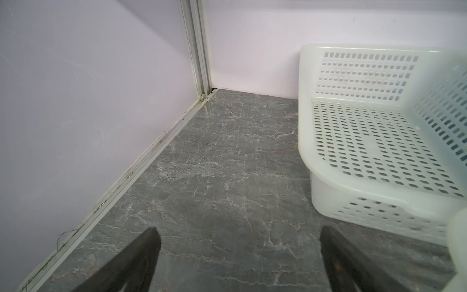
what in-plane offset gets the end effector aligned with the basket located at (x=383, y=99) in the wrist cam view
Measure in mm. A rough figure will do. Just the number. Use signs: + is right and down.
(317, -9)
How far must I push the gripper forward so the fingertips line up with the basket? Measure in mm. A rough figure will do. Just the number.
286
